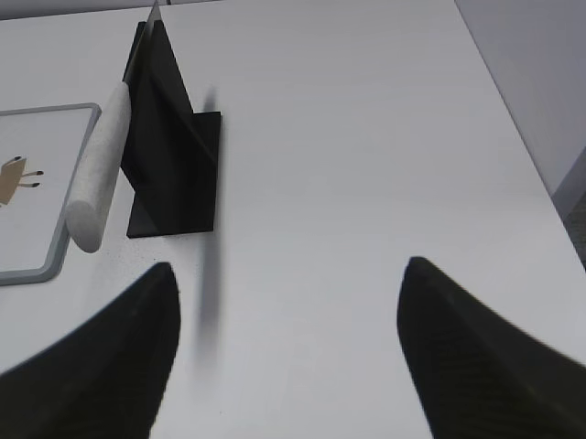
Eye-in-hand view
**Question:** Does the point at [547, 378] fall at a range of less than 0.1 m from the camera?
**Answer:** yes

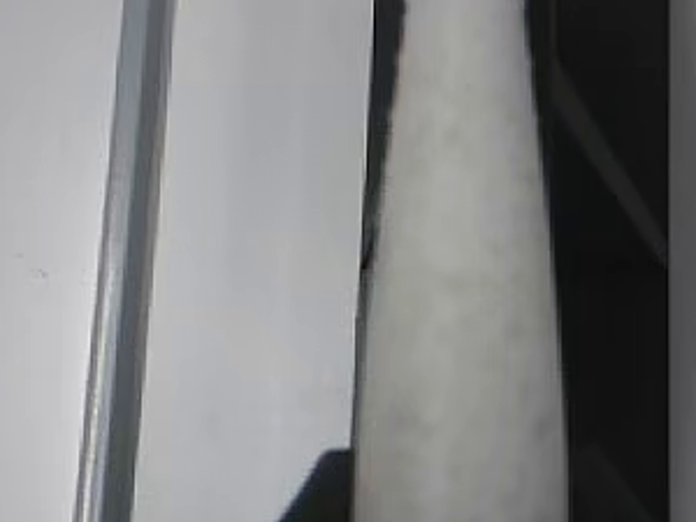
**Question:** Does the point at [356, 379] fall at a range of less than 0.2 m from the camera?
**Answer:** no

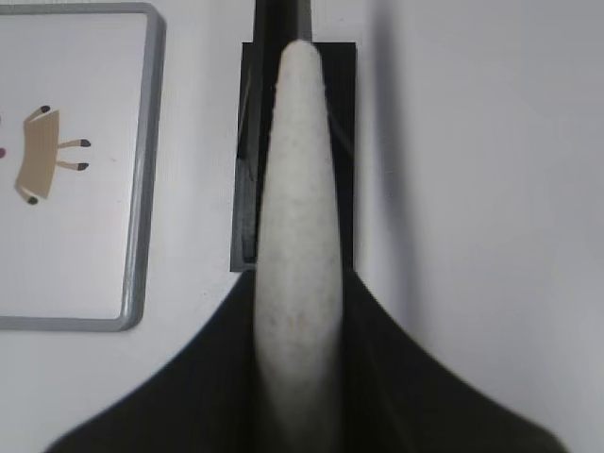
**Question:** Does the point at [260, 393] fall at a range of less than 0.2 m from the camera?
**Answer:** yes

